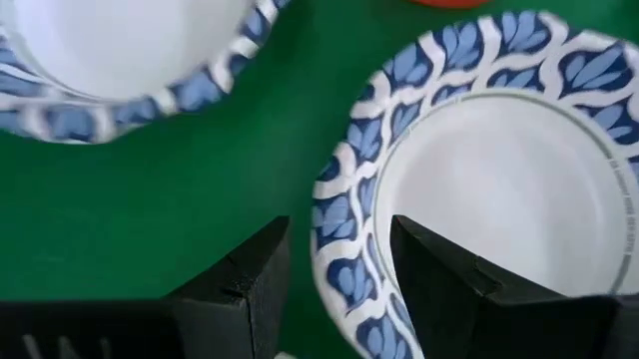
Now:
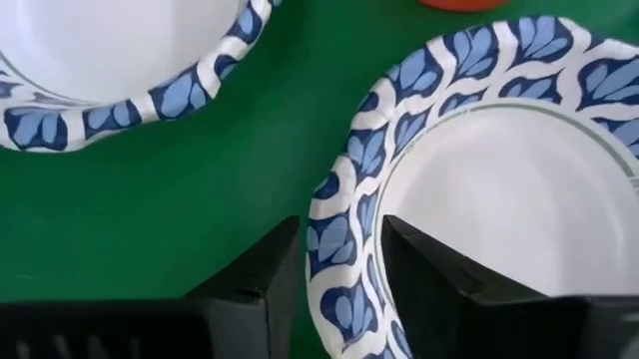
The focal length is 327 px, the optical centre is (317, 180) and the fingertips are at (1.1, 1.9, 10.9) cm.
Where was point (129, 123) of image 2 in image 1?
[153, 116]
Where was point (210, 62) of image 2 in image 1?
[223, 60]
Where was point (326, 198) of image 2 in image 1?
[329, 180]
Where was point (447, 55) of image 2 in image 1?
[437, 49]
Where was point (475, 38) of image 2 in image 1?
[462, 33]
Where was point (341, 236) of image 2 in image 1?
[343, 213]
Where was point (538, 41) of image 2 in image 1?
[520, 35]
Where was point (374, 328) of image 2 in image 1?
[374, 297]
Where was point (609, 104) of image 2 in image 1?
[588, 91]
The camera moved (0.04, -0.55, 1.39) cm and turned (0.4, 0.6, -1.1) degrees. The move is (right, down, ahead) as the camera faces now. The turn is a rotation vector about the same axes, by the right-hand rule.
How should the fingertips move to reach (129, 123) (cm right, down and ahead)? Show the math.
Match in image 1: (153, 116)
Lens distortion: small
Without the rotation = (153, 116) rotated by (-0.4, -0.6, 1.1) degrees = (150, 115)
Shift in x = 150 - 129 = 21 px
Pixels from centre = 150 - 317 = -167 px
Depth = (focal length * move right - pixels from centre * move ahead) / shift = (327 * 0.04 - (-167) * 1.39) / 21 = (13.08 - (-232.13)) / 21 = 245.21 / 21 = 11.7 cm
Right of the camera = (x - centre x) * depth / focal length = (129 - 317) * 11.7 / 327 = -6.7 cm
Down from the camera = (y - centre y) * depth / focal length = (123 - 180) * 11.7 / 327 = -2.0 cm
Offset = (right, down, depth) - fingertips = (-6.7, -2.0, 11.7) - (1.1, 1.9, 10.9) = (-7.8, -3.9, 0.8) cm
Between the fingers? no
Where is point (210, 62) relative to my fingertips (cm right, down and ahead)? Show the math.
Match in image 1: (223, 60)
Lens distortion: small
Without the rotation = (223, 60) rotated by (-0.4, -0.6, 1.1) degrees = (222, 60)
Shift in x = 222 - 210 = 12 px
Pixels from centre = 222 - 317 = -95 px
Depth = (focal length * move right - pixels from centre * move ahead) / shift = (327 * 0.04 - (-95) * 1.39) / 12 = (13.08 - (-132.05)) / 12 = 145.13 / 12 = 12.1 cm
Right of the camera = (x - centre x) * depth / focal length = (210 - 317) * 12.1 / 327 = -4.0 cm
Down from the camera = (y - centre y) * depth / focal length = (62 - 180) * 12.1 / 327 = -4.4 cm
Offset = (right, down, depth) - fingertips = (-4.0, -4.4, 12.1) - (1.1, 1.9, 10.9) = (-5.1, -6.3, 1.2) cm
Between the fingers? no
